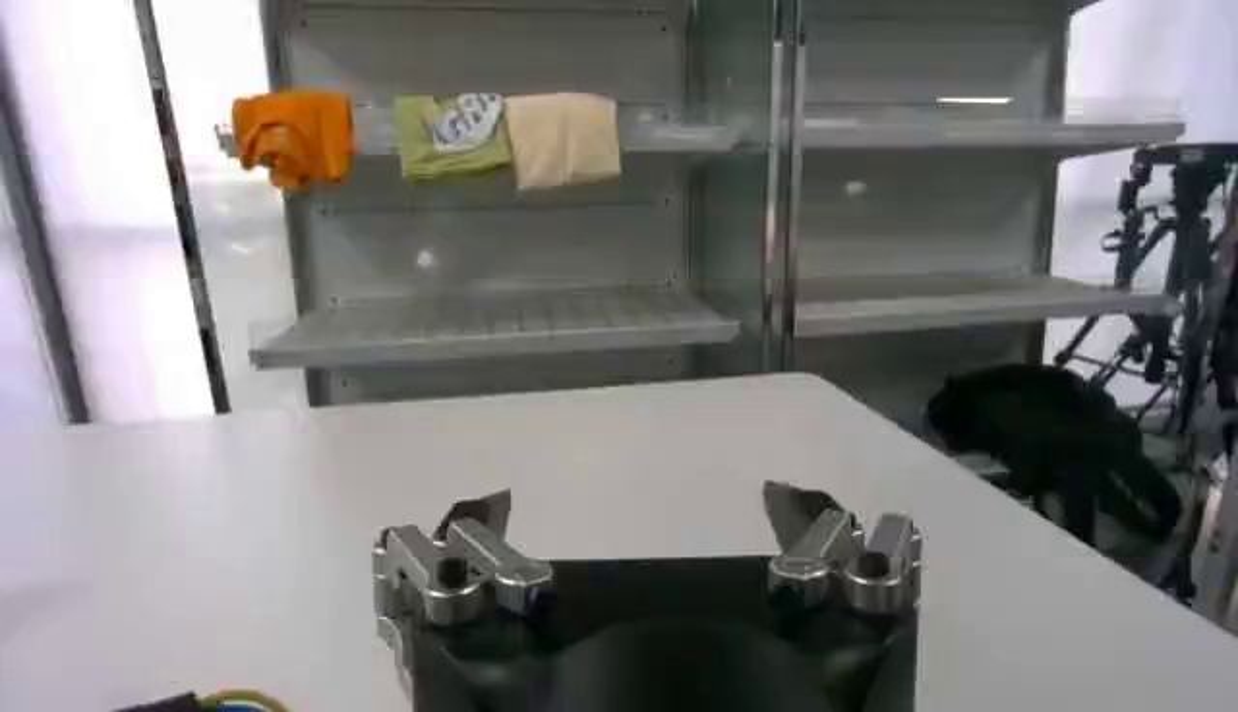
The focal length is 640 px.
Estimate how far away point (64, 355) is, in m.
1.647
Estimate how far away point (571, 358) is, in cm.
156.8
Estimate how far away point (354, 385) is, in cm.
151.6
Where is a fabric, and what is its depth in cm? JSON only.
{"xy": [291, 124], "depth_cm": 104.0}
